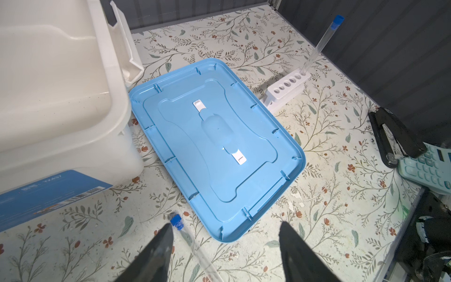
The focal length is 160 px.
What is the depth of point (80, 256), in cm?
21.7
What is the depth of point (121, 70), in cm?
15.2
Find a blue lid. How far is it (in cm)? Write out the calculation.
Pixel: (232, 158)
Edges: (175, 70), (267, 209)
Size in pixels = √((267 − 175)² + (209 − 70)²) = 167 px
True size ≈ 34.0 cm
Distance from the camera = focal length × true size ÷ size in pixels = 160 × 34.0 ÷ 167 = 32.6 cm
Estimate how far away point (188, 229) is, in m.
0.252
